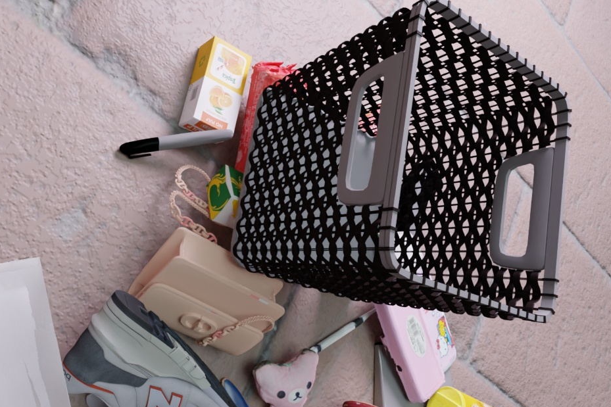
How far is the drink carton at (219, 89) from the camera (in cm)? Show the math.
Edges: (215, 36), (190, 131)
Actual size parallel to the image plane ~ 12.6 cm
Size in the image = sqrt((215 - 190)**2 + (131 - 36)**2) = 98 px
Focal length ~ 600 px
Distance from the camera = focal length * actual size / size in the image = 600 * 12.6 / 98 = 77.1 cm
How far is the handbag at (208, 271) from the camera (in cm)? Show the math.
Edges: (184, 165), (239, 354)
Actual size parallel to the image plane ~ 24.2 cm
Size in the image = sqrt((239 - 184)**2 + (354 - 165)**2) = 197 px
Distance from the camera = focal length * actual size / size in the image = 600 * 24.2 / 197 = 73.7 cm
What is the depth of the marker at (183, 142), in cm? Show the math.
Edges: (120, 151), (233, 133)
Actual size parallel to the image plane ~ 13.7 cm
Size in the image = sqrt((233 - 120)**2 + (151 - 133)**2) = 114 px
Distance from the camera = focal length * actual size / size in the image = 600 * 13.7 / 114 = 72.1 cm
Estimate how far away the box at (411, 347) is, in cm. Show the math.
Edges: (388, 304), (422, 403)
Actual size parallel to the image plane ~ 15.9 cm
Size in the image = sqrt((422 - 388)**2 + (403 - 304)**2) = 105 px
Distance from the camera = focal length * actual size / size in the image = 600 * 15.9 / 105 = 90.9 cm
